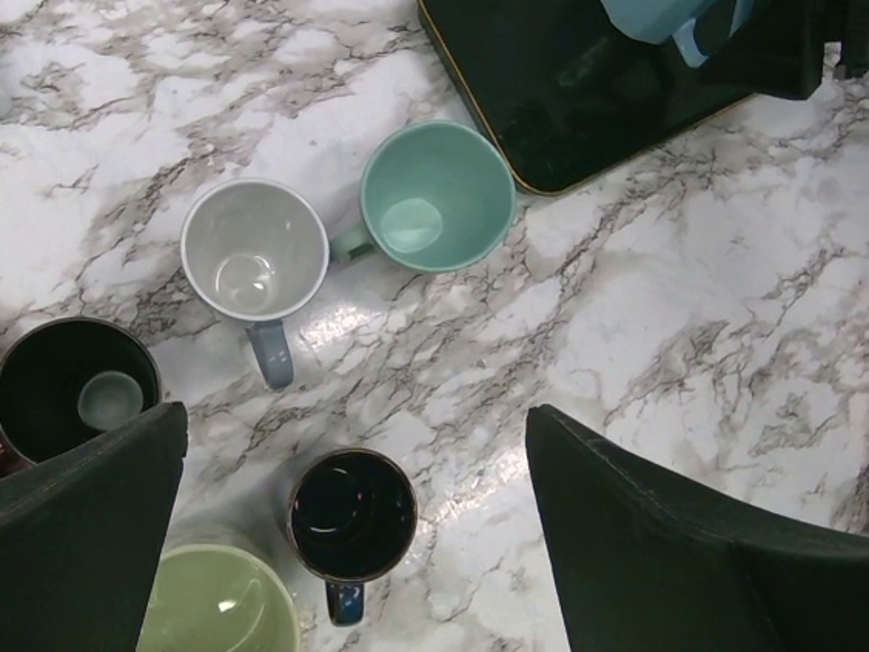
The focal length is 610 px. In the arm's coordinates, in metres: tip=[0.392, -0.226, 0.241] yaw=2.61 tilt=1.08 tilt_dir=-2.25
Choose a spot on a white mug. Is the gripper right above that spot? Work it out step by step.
White mug: pixel (254, 241)
Going straight down, the gripper lands at: (274, 440)
Error right in the picture: about -0.017 m
Error up in the picture: about 0.108 m
Picture right, in the arm's axes = (cos(yaw), sin(yaw)) = (cos(2.61), sin(2.61)) = (-0.862, 0.507)
Picture up, in the arm's axes = (-sin(yaw), cos(yaw)) = (-0.507, -0.862)
Move = error right * picture right + error up * picture up = -0.017 * (-0.862, 0.507) + 0.108 * (-0.507, -0.862) = (-0.040, -0.102) m
Target = tip + move = (0.392, -0.226) + (-0.040, -0.102) = (0.352, -0.328) m
Distance to move = sqrt((-0.040)^2 + (-0.102)^2) = 0.110 m
Lined up (within 0.02 m)? 0.110 >= 0.02, so no
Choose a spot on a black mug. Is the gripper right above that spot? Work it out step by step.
Black mug: pixel (350, 503)
Going straight down, the gripper lands at: (274, 440)
Error right in the picture: about 0.042 m
Error up in the picture: about -0.036 m
Picture right, in the arm's axes = (cos(yaw), sin(yaw)) = (cos(2.61), sin(2.61)) = (-0.862, 0.507)
Picture up, in the arm's axes = (-sin(yaw), cos(yaw)) = (-0.507, -0.862)
Move = error right * picture right + error up * picture up = 0.042 * (-0.862, 0.507) + (-0.036) * (-0.507, -0.862) = (-0.018, 0.052) m
Target = tip + move = (0.392, -0.226) + (-0.018, 0.052) = (0.374, -0.174) m
Distance to move = sqrt((-0.018)^2 + 0.052^2) = 0.055 m
Lined up (within 0.02 m)? 0.055 >= 0.02, so no
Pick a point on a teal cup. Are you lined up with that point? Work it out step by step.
Teal cup: pixel (439, 191)
Going straight down, the gripper lands at: (274, 440)
Error right in the picture: about 0.098 m
Error up in the picture: about 0.156 m
Picture right, in the arm's axes = (cos(yaw), sin(yaw)) = (cos(2.61), sin(2.61)) = (-0.862, 0.507)
Picture up, in the arm's axes = (-sin(yaw), cos(yaw)) = (-0.507, -0.862)
Move = error right * picture right + error up * picture up = 0.098 * (-0.862, 0.507) + 0.156 * (-0.507, -0.862) = (-0.164, -0.085) m
Target = tip + move = (0.392, -0.226) + (-0.164, -0.085) = (0.228, -0.311) m
Distance to move = sqrt((-0.164)^2 + (-0.085)^2) = 0.185 m
Lined up (within 0.02 m)? 0.185 >= 0.02, so no
